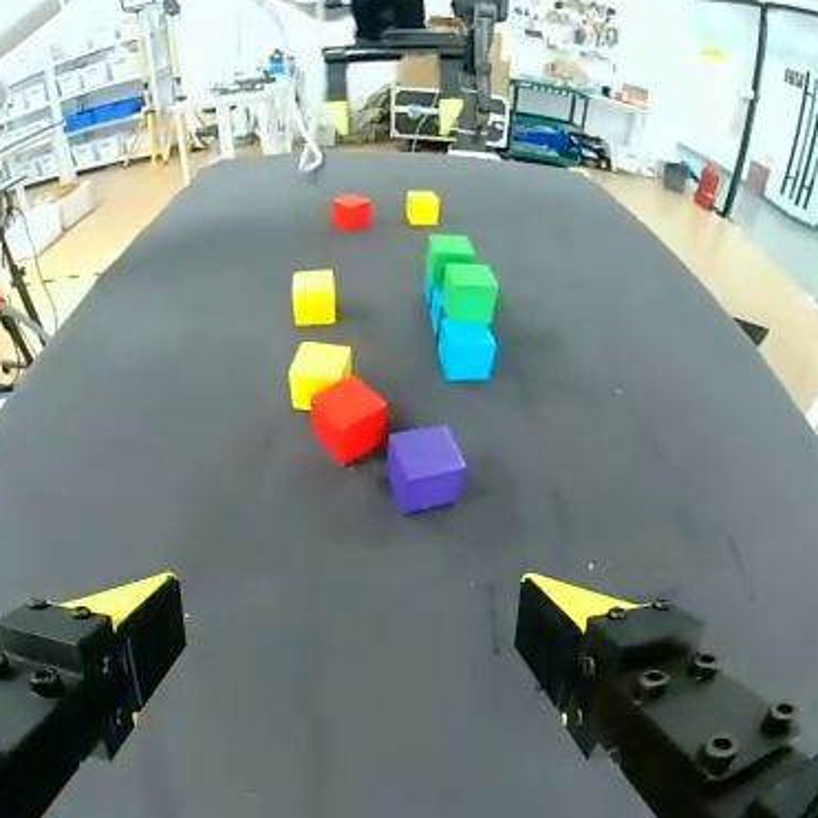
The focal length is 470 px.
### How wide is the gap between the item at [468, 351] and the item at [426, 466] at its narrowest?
7.2 centimeters

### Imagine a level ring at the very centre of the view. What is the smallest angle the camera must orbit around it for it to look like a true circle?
45°

